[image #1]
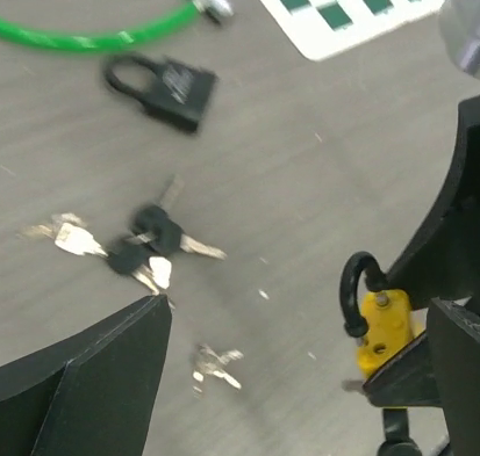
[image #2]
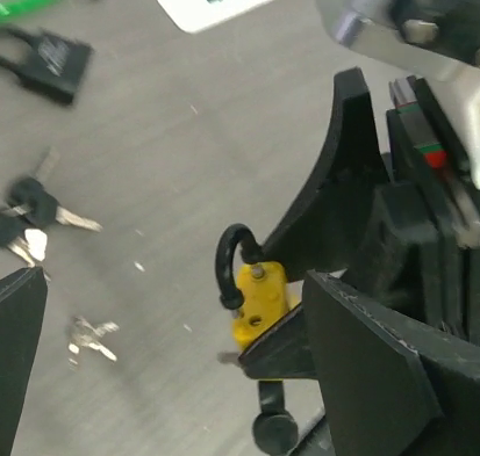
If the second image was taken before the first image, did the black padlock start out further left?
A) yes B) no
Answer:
A
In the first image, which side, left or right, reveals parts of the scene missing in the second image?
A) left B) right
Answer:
A
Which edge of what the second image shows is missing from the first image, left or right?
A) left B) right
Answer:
B
